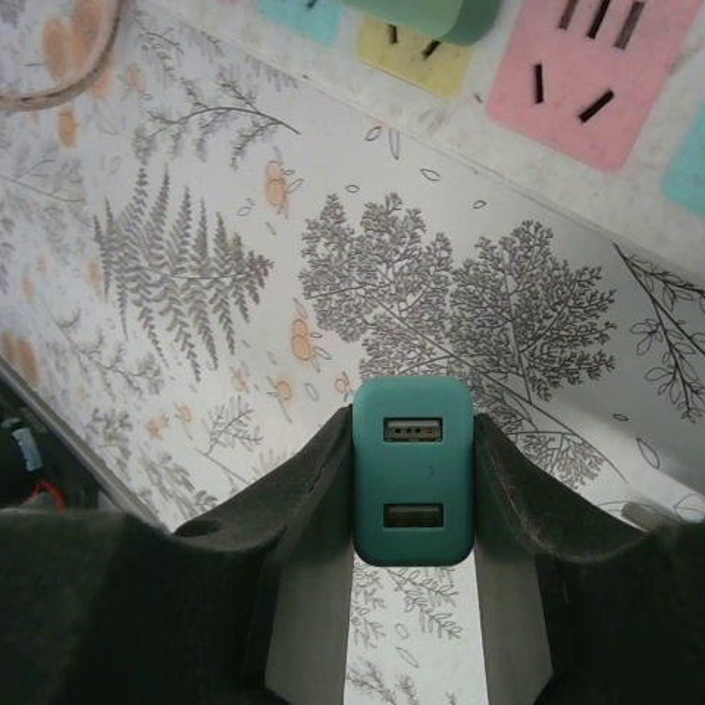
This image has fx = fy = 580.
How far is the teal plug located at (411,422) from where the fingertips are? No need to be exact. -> 3cm
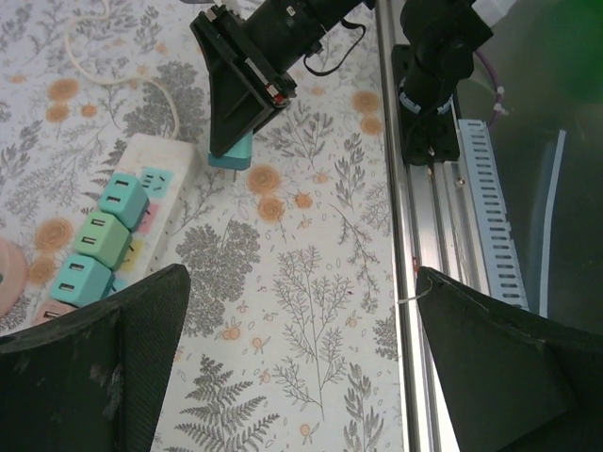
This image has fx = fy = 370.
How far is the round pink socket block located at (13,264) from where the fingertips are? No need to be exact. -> 36cm
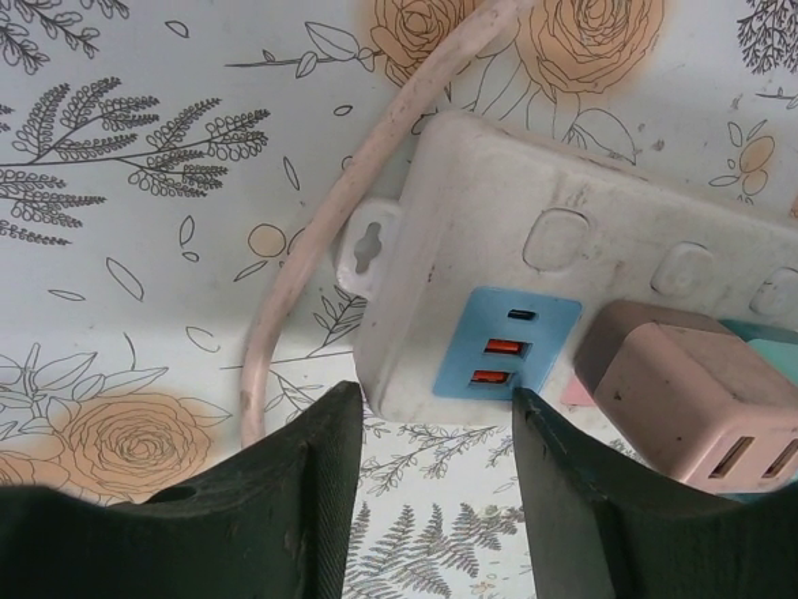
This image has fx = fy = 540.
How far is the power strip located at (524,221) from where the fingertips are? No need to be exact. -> 6cm
